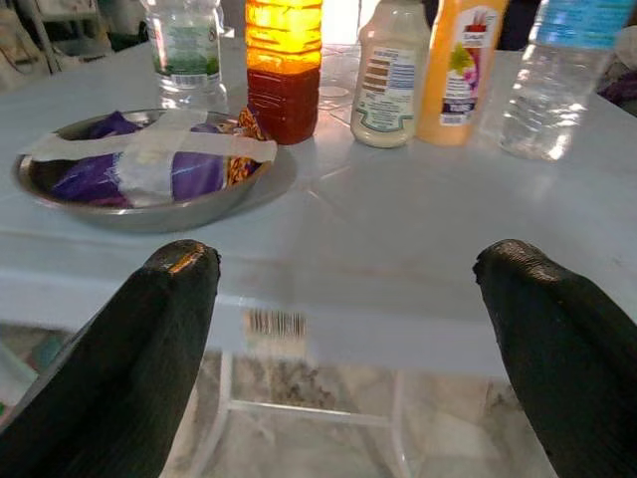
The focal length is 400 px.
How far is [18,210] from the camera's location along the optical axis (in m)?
0.228

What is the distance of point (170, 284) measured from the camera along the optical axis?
0.073m

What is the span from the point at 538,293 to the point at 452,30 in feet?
0.957

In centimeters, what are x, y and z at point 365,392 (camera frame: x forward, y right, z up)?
(93.6, 11.1, -37.5)

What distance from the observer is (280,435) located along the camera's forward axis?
85.4 centimetres

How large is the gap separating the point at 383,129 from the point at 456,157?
66mm

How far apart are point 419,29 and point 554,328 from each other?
0.279 m

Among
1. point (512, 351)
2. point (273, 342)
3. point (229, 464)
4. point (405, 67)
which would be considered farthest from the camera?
point (229, 464)

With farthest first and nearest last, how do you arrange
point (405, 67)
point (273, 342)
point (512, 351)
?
point (405, 67) → point (273, 342) → point (512, 351)

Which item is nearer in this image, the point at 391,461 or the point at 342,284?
the point at 342,284

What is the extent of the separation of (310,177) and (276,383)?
77.2 cm

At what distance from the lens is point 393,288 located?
0.193m

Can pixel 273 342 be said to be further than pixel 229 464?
No

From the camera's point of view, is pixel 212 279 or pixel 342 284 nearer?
pixel 212 279

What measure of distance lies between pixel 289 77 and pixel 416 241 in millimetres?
177

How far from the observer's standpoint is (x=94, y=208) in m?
0.211

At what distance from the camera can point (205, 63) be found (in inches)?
13.01

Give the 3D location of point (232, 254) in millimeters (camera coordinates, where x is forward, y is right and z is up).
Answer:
(209, -45, -11)

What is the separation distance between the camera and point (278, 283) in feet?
0.634

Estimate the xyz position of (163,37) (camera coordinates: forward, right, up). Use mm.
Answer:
(309, -119, 151)

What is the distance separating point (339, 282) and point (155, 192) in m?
0.123

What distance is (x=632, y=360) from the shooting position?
58mm

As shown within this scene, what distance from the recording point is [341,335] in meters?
0.187
